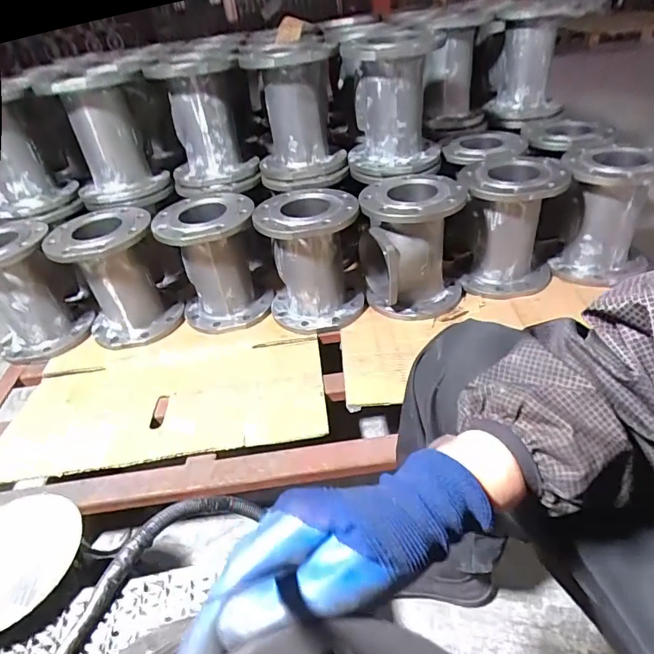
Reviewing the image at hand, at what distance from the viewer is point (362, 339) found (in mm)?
935

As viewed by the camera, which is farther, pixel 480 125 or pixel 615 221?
pixel 480 125

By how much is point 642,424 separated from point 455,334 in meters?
0.153

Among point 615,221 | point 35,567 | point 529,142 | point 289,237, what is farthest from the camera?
point 529,142

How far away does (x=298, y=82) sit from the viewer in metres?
0.898

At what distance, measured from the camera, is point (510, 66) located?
117.9 cm

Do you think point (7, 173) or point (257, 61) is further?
point (7, 173)

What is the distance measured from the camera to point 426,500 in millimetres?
243

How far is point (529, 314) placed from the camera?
97.5cm

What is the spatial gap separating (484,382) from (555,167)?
0.791m

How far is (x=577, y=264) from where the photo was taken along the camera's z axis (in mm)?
1028

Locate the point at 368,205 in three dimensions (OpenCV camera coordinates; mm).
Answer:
(81, -239, 880)

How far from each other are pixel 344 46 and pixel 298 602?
921mm

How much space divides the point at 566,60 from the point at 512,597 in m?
2.594

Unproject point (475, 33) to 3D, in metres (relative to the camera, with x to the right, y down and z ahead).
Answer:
(0.350, -0.691, 1.051)

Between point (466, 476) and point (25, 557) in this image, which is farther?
point (25, 557)

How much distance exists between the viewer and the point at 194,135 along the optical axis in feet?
3.297

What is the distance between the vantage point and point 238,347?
3.202ft

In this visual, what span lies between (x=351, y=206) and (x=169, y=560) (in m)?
0.718

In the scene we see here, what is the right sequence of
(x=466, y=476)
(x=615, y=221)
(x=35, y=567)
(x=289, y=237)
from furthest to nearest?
(x=615, y=221) → (x=289, y=237) → (x=35, y=567) → (x=466, y=476)

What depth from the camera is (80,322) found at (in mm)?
1063

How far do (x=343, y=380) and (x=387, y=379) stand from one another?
0.087 meters

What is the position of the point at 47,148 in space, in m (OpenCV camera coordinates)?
(-0.686, -0.439, 1.094)
